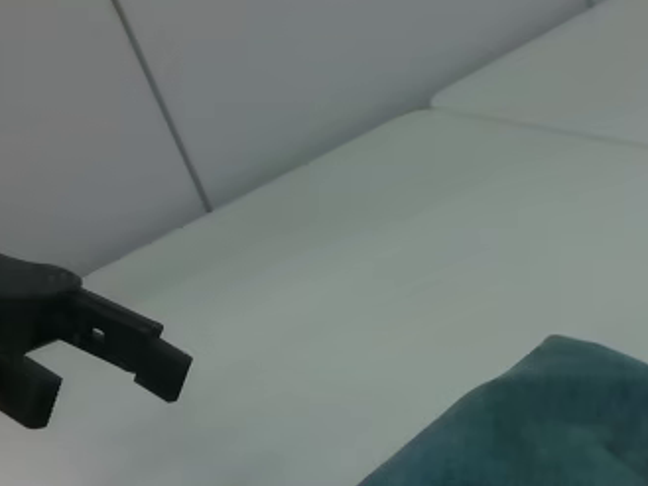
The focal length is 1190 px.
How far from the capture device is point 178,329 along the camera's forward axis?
2.585ft

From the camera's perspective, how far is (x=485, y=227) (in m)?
0.752

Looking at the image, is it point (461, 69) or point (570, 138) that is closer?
point (570, 138)

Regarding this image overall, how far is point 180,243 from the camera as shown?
0.951 m

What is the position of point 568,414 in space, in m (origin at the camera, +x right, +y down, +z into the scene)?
(0.104, 0.073, 0.502)

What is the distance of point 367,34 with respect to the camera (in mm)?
1026

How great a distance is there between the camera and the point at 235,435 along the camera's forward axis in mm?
625

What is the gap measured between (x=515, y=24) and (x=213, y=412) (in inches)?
22.39

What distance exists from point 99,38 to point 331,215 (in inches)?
8.93

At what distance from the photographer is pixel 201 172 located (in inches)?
38.98

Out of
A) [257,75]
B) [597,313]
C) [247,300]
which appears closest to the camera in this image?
[597,313]

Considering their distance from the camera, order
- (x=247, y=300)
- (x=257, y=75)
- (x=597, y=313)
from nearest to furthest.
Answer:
1. (x=597, y=313)
2. (x=247, y=300)
3. (x=257, y=75)

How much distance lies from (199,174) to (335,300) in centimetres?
29.0

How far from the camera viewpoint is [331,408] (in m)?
0.612

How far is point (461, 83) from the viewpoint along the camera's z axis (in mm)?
1064

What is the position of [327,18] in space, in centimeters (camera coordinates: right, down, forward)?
(0.4, -18.5, 100.7)

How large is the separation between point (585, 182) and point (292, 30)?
1.098 feet

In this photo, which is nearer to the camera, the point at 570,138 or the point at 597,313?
the point at 597,313

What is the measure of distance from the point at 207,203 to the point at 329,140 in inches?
4.77

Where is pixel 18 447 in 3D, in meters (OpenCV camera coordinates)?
(-0.180, 0.121, 0.711)

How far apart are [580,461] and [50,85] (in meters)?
0.584

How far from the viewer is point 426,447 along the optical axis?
48.1 cm
